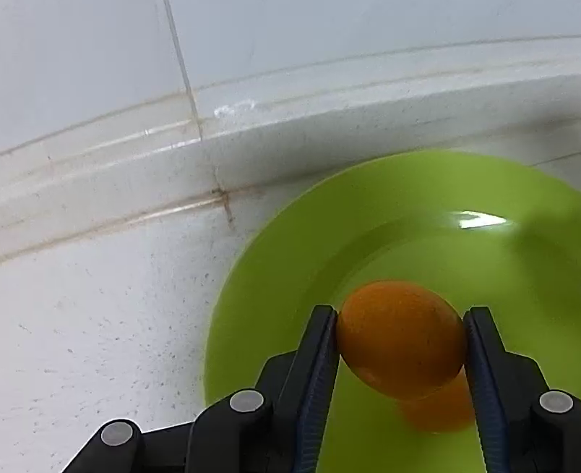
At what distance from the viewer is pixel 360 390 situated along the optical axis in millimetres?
173

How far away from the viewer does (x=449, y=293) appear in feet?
0.63

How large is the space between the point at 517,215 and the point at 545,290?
0.04 meters

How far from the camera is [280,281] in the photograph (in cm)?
19.4

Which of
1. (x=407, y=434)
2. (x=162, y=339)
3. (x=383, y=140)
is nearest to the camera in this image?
(x=407, y=434)

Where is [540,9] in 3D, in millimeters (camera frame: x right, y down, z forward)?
(131, -126, 191)

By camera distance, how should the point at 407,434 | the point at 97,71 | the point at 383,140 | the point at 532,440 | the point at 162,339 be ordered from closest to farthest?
the point at 532,440, the point at 407,434, the point at 97,71, the point at 162,339, the point at 383,140

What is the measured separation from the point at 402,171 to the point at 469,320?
0.13 meters

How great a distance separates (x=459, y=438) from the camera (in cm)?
15.6

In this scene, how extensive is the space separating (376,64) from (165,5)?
0.11 m

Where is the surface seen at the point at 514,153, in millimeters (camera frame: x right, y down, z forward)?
(134, -50, 240)

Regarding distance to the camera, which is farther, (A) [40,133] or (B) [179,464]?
(A) [40,133]

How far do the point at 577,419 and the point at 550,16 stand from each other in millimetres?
228

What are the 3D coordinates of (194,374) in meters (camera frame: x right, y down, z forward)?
(-0.045, 0.062, 0.193)

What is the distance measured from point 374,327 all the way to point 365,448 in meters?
0.09

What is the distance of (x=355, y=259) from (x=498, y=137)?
0.422 ft

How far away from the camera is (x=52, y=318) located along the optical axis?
0.22 metres

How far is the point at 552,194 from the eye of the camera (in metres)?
0.20

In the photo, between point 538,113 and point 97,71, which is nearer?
point 97,71

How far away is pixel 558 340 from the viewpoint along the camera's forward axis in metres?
0.17

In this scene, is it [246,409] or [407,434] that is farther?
[407,434]

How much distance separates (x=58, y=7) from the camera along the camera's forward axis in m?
0.15

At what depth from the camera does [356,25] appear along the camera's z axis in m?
0.19
